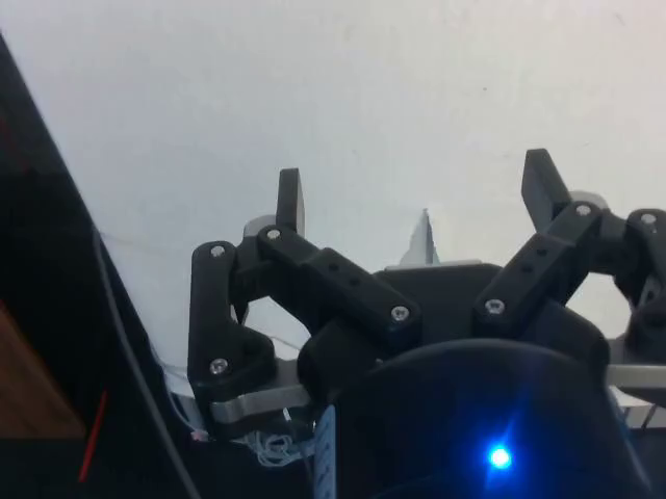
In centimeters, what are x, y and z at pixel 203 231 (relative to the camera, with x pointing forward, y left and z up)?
(73.2, 15.2, 3.4)

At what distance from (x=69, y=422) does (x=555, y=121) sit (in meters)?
0.968

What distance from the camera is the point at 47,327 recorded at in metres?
1.202

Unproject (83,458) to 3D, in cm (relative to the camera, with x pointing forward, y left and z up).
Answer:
(117.6, 46.3, -36.6)

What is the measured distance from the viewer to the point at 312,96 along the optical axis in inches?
23.60

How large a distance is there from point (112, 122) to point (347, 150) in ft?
0.761

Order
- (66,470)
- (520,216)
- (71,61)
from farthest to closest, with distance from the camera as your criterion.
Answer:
(66,470), (520,216), (71,61)

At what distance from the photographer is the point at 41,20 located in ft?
1.805

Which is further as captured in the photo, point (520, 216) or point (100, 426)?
point (100, 426)

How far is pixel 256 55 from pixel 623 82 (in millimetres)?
336

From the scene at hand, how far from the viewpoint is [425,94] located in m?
0.596

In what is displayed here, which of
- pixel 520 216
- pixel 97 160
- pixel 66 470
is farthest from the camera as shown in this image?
pixel 66 470

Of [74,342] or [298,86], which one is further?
[74,342]

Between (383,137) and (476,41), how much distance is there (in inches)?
4.97

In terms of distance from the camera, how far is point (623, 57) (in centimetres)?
56.8

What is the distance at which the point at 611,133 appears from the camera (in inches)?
24.66

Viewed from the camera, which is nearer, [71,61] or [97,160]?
[71,61]

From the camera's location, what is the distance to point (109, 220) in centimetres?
72.2

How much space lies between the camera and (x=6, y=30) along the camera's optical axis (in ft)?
1.827

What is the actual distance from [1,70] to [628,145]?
1048 millimetres

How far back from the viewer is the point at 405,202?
694 millimetres

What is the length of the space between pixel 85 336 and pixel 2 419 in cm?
20.0

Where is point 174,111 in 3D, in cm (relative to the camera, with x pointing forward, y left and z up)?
(61.4, 15.5, 14.4)
